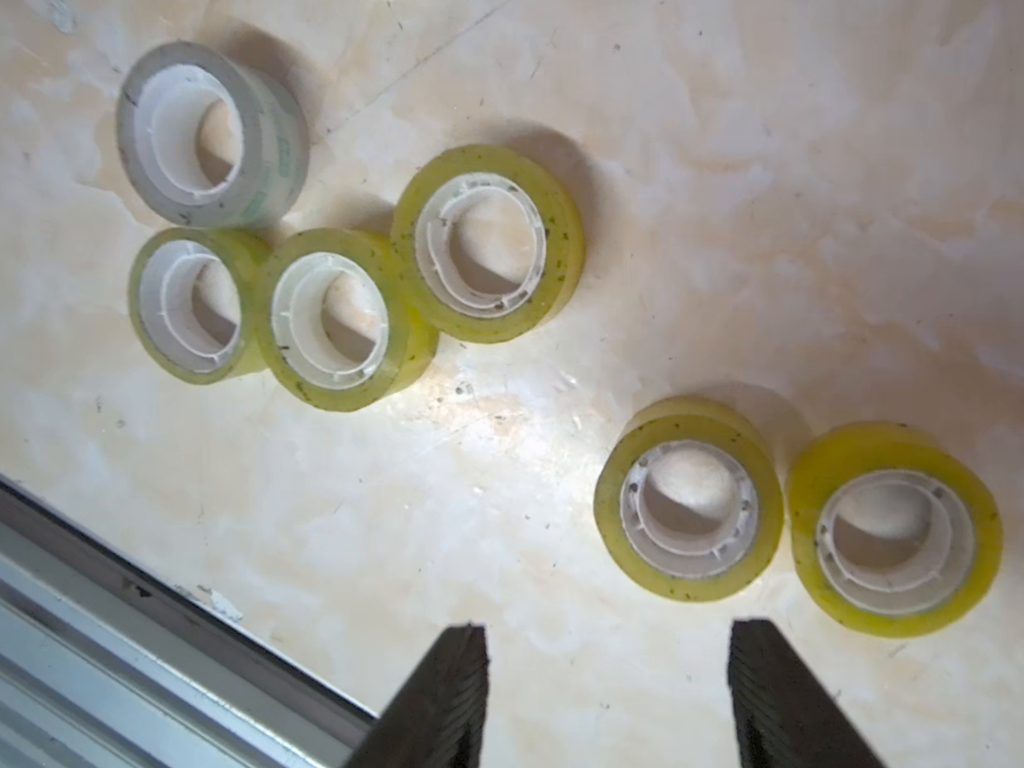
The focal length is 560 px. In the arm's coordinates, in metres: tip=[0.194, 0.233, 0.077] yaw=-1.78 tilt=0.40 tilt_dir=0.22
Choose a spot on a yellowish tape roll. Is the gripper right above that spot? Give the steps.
Yellowish tape roll: pixel (896, 530)
Going straight down, the gripper lands at: (634, 535)
Offset right in the picture: about 0.071 m
Offset up in the picture: about 0.000 m
Picture right, in the arm's axes = (cos(yaw), sin(yaw)) = (cos(-1.78), sin(-1.78)) = (-0.208, -0.978)
Picture up, in the arm's axes = (-sin(yaw), cos(yaw)) = (0.978, -0.208)
Move = offset right * picture right + offset up * picture up = 0.071 * (-0.208, -0.978) + 0.000 * (0.978, -0.208) = (-0.015, -0.069) m
Target = tip + move = (0.194, 0.233) + (-0.015, -0.069) = (0.179, 0.164) m
Length of the move = sqrt((-0.015)^2 + (-0.069)^2) = 0.071 m
Lined up (within 0.02 m)? 0.071 >= 0.02, so no
